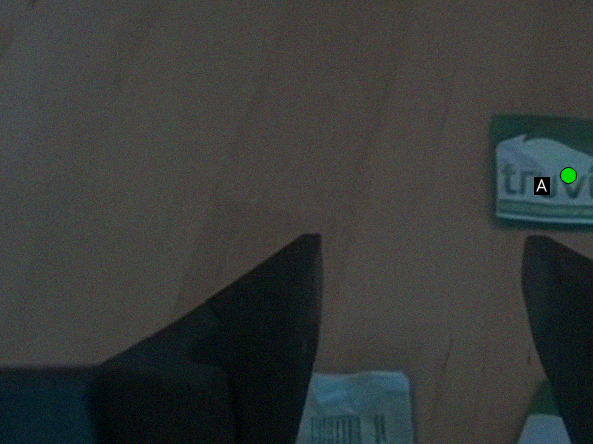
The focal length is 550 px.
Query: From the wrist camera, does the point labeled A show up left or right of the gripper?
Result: Right.
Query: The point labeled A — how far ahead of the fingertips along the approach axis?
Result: 7.3 cm.
